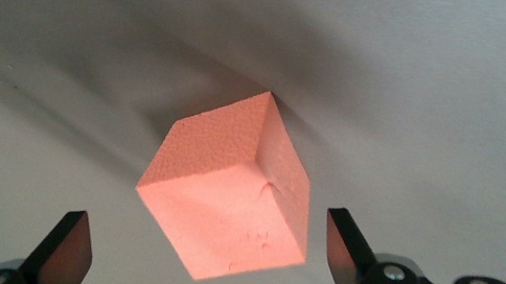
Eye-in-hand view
How far would my fingertips travel in a straight line to get to the small matte orange foam block? Give it in inches. Leave out the unit.
0.7
